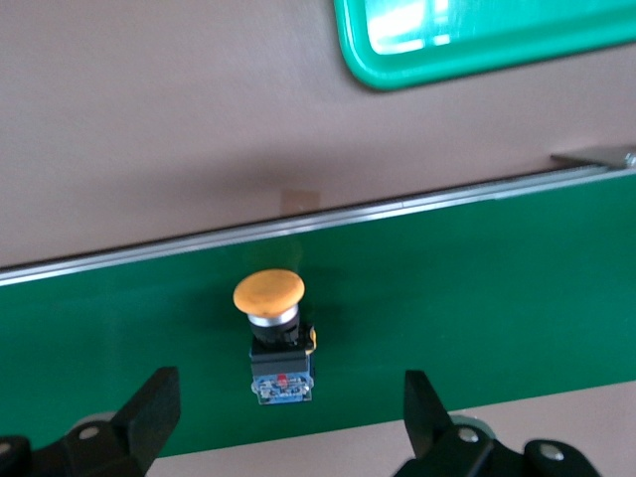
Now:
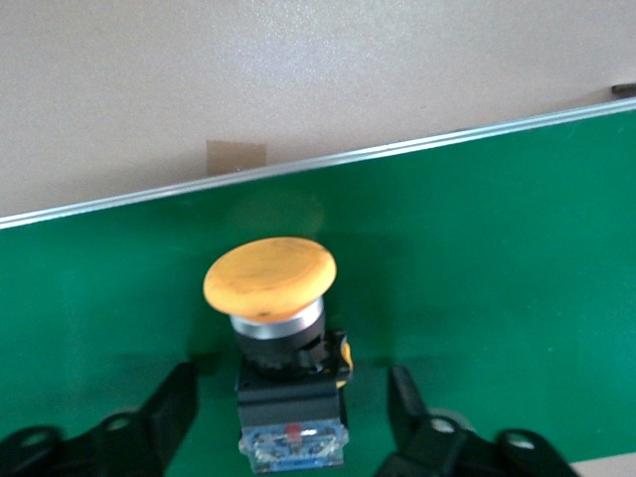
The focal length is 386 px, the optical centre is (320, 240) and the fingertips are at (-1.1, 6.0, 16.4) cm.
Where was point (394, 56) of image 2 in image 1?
[405, 138]
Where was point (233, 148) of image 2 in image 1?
[298, 194]
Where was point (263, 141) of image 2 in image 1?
[319, 189]
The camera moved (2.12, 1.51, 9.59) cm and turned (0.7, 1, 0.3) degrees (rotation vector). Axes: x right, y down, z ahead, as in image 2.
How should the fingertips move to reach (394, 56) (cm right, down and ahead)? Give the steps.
Match in image 1: (405, 138)
Lens distortion: small
Corrected for the turn = (405, 138) rotated by (-0.7, -1, -0.3) degrees = (397, 143)
Parallax in y = 143 − 56 = 87 px
Pixels from centre = 143 − 240 = -97 px
Depth = (focal length × move down − pixels from centre × move ahead) / parallax = (386 × 1.51 − (-97) × 9.59) / 87 = (582.86 − (-930.23)) / 87 = 1513.09 / 87 = 17.4 cm
Right of the camera = (x − centre x) × depth / focal length = (394 − 320) × 17.4 / 386 = 3.3 cm
Down from the camera = (y − centre y) × depth / focal length = (56 − 240) × 17.4 / 386 = -8.3 cm
From the fingertips = (right, down, depth) − fingertips = (3.3, -8.3, 17.4) − (-1.1, 6.0, 16.4) = (4.4, -14.3, 1.0) cm
Between the fingers? no
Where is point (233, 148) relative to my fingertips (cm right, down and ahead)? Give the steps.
Match in image 1: (298, 194)
Lens distortion: small
Corrected for the turn = (298, 194) rotated by (-0.7, -1, -0.3) degrees = (291, 199)
Parallax in x = 291 − 233 = 58 px
Pixels from centre = 291 − 320 = -29 px
Depth = (focal length × move right − pixels from centre × move ahead) / parallax = (386 × 2.12 − (-29) × 9.59) / 58 = (818.32 − (-278.11)) / 58 = 1096.43 / 58 = 18.9 cm
Right of the camera = (x − centre x) × depth / focal length = (233 − 320) × 18.9 / 386 = -4.3 cm
Down from the camera = (y − centre y) × depth / focal length = (148 − 240) × 18.9 / 386 = -4.5 cm
From the fingertips = (right, down, depth) − fingertips = (-4.3, -4.5, 18.9) − (-1.1, 6.0, 16.4) = (-3.2, -10.5, 2.5) cm
Between the fingers? no
